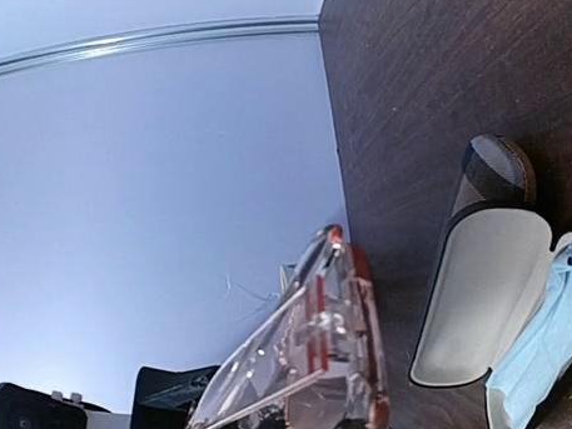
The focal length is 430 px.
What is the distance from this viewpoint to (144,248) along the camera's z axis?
28.15 inches

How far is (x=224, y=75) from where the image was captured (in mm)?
776

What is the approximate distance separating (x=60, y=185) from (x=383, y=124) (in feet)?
1.935

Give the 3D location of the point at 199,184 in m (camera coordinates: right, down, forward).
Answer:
(-0.153, -0.053, 0.740)

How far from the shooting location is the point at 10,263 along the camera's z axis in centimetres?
68.8

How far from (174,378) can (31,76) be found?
82.3cm

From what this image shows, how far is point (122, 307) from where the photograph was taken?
0.695 m

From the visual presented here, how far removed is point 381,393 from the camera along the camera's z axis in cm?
7.3

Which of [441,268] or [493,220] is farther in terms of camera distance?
[441,268]

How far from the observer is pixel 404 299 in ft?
1.517

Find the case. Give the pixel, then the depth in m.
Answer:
(478, 293), 0.219 m

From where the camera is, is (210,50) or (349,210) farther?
(210,50)

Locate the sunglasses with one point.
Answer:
(312, 368)

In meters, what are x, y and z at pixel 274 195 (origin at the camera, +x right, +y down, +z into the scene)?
(-0.020, -0.033, 0.746)

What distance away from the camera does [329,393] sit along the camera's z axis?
0.080m

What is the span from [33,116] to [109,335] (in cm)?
45.2

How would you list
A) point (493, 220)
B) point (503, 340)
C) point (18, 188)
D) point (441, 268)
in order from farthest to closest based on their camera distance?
point (18, 188)
point (503, 340)
point (441, 268)
point (493, 220)

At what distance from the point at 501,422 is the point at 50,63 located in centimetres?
93.4

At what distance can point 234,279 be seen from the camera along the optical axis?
721 mm
